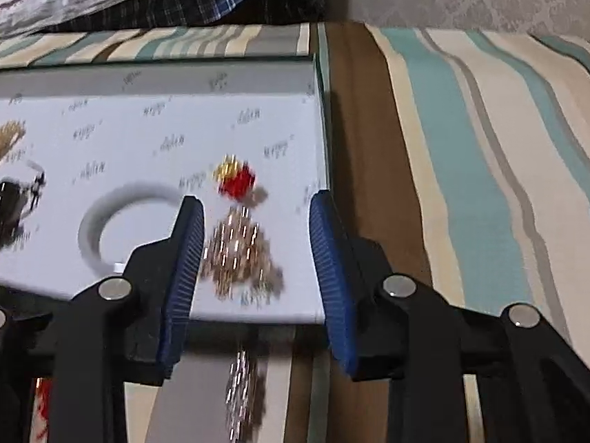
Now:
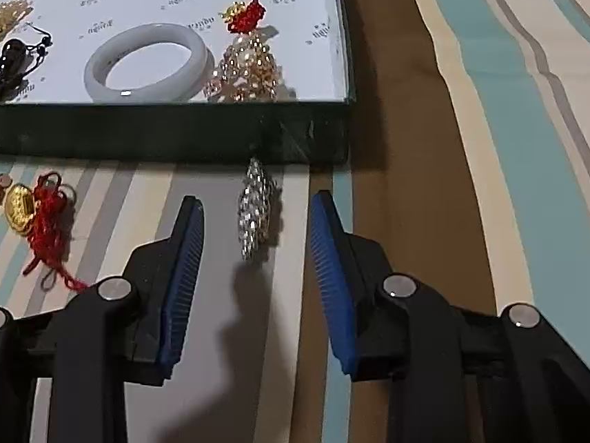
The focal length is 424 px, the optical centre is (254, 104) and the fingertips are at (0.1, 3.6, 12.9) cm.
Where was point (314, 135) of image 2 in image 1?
[296, 339]
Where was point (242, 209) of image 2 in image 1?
[229, 400]
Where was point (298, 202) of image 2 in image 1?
[279, 391]
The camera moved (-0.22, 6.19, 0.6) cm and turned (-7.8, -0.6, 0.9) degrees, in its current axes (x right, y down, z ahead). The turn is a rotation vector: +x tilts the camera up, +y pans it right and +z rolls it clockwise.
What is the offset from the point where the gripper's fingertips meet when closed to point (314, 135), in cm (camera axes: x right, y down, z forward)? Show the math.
In image 1: (296, 339)
Lens distortion: too large to triangulate
Depth by eye ≈ 15.8 cm
Right of the camera = (x − centre x) × depth ÷ focal length = (314 − 254) × 15.8 ÷ 424 = 2.2 cm
Down from the camera = (y − centre y) × depth ÷ focal length = (135 − 104) × 15.8 ÷ 424 = 1.2 cm
From the fingertips = (right, down, depth) − fingertips = (2.2, 1.2, 15.8) − (0.1, 3.6, 12.9) = (2.1, -2.4, 2.9) cm
Between the fingers? no
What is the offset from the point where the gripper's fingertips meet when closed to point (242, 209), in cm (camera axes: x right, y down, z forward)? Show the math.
In image 1: (229, 400)
Lens distortion: too large to triangulate
Depth by eye ≈ 15.4 cm
Right of the camera = (x − centre x) × depth ÷ focal length = (242 − 254) × 15.4 ÷ 424 = -0.4 cm
Down from the camera = (y − centre y) × depth ÷ focal length = (209 − 104) × 15.4 ÷ 424 = 3.8 cm
From the fingertips = (right, down, depth) − fingertips = (-0.4, 3.8, 15.4) − (0.1, 3.6, 12.9) = (-0.5, 0.2, 2.5) cm
Between the fingers? no
